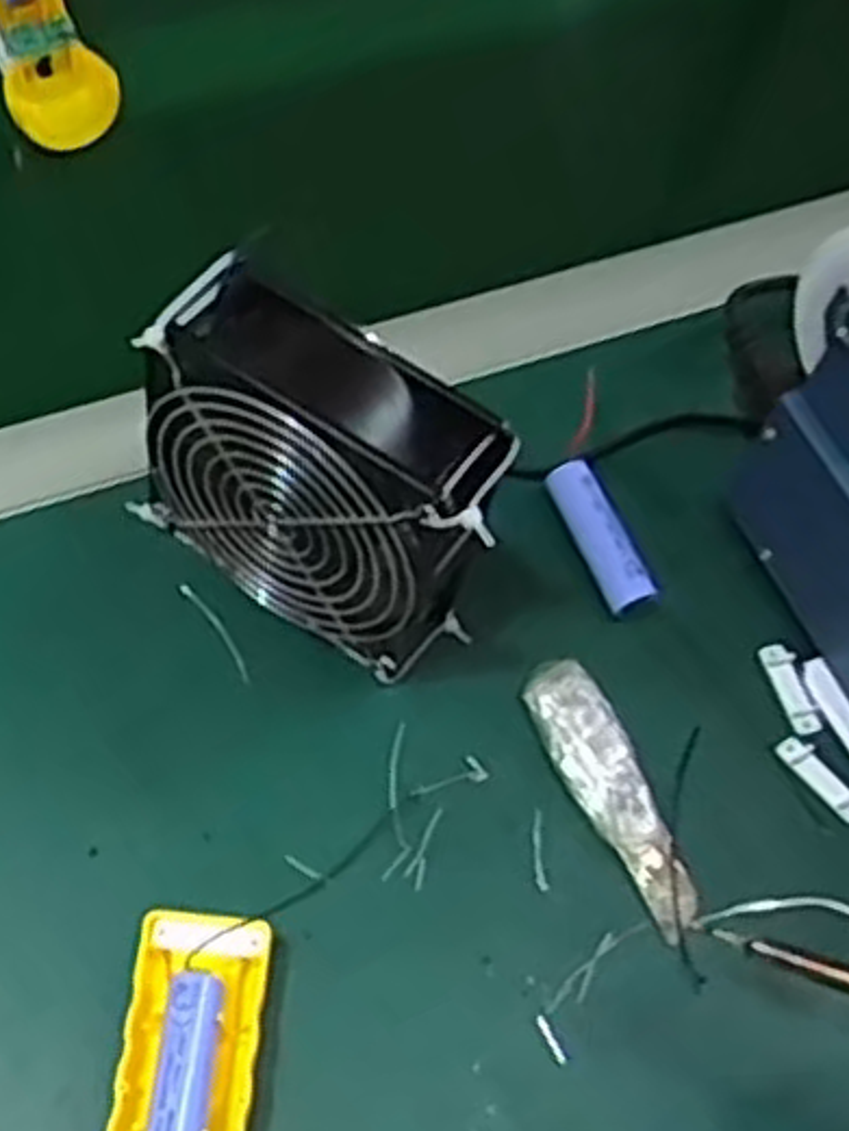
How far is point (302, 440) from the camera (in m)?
0.442
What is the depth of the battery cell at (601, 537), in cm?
52.6
